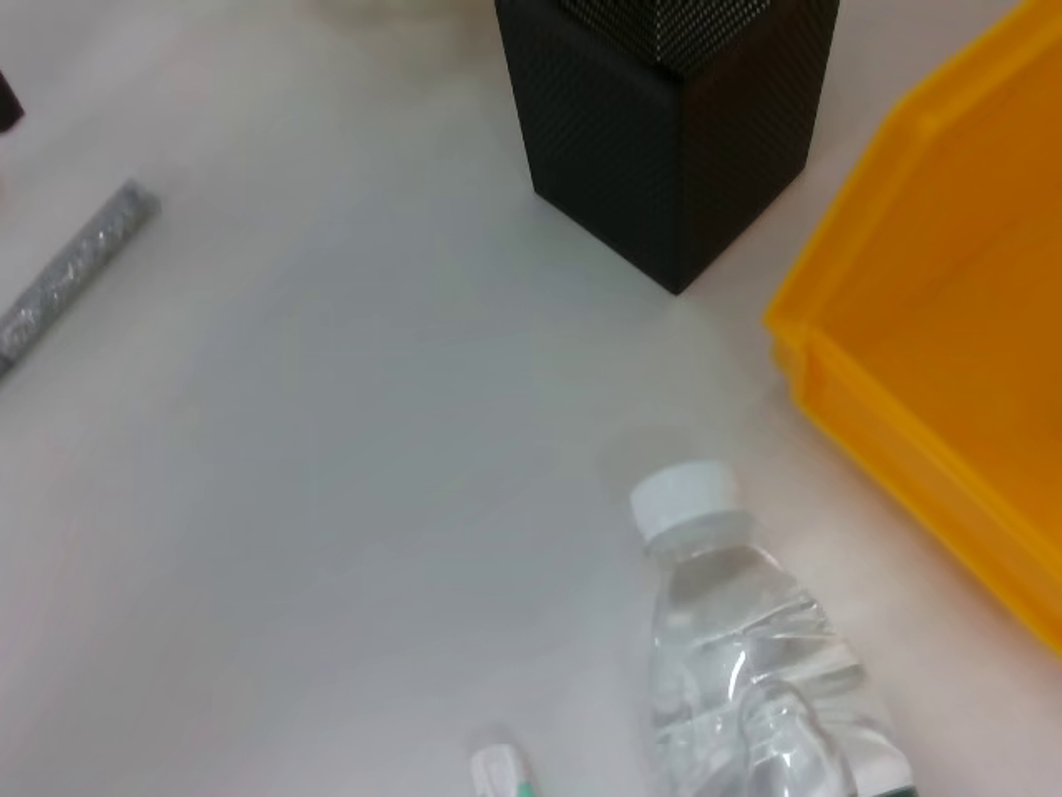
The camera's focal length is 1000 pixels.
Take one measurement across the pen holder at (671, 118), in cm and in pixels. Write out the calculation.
Physical size ≈ 9.6 cm
Edges: (525, 146), (808, 146)
Size in pixels = 808 - 525 = 283 px
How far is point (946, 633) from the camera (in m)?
0.296
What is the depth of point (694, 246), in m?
0.329
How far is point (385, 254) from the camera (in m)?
0.371
